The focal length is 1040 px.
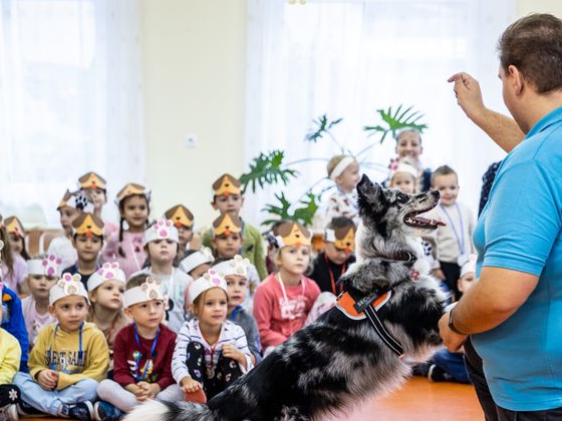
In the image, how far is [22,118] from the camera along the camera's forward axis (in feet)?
34.7

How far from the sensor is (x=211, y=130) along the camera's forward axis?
412 inches

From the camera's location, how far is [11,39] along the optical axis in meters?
10.5

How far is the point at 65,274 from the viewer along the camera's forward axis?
5.98 m

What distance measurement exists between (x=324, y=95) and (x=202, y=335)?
4970 mm

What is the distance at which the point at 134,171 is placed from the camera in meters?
10.4

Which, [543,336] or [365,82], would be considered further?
[365,82]

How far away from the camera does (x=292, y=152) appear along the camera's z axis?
33.5ft

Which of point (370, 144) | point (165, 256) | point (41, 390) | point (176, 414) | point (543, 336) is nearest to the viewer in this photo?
point (543, 336)

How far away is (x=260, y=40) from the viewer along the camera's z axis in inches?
404

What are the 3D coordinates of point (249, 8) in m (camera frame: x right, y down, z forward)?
(-0.29, -1.94, 10.26)

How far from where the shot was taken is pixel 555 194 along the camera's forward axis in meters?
2.75

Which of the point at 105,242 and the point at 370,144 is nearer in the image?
the point at 105,242

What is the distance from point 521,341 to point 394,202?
103cm

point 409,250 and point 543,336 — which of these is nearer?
point 543,336

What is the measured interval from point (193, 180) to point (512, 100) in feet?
24.9

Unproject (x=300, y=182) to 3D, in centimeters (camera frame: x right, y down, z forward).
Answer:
(19, -27, 1016)

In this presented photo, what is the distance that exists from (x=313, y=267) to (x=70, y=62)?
13.6 feet

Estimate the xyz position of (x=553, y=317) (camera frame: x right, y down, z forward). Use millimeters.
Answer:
(751, 293, 2800)

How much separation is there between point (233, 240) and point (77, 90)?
3828 millimetres

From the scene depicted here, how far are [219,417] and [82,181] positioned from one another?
201 inches

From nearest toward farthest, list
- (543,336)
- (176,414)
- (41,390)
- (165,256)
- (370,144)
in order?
1. (543,336)
2. (176,414)
3. (41,390)
4. (165,256)
5. (370,144)

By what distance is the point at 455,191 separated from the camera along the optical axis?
26.0ft
